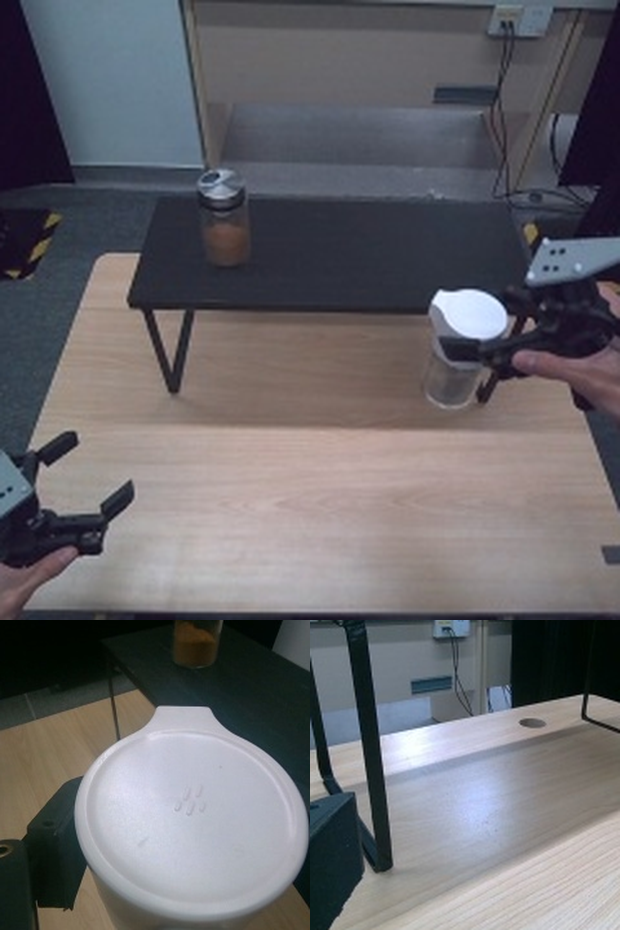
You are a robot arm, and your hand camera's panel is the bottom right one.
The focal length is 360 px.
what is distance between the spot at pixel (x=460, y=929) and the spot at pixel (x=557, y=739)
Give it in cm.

About 50.5 cm, straight-line.

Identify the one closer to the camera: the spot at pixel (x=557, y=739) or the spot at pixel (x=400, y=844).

The spot at pixel (x=400, y=844) is nearer the lens.

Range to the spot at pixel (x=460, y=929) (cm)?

Close to 32.1 cm.

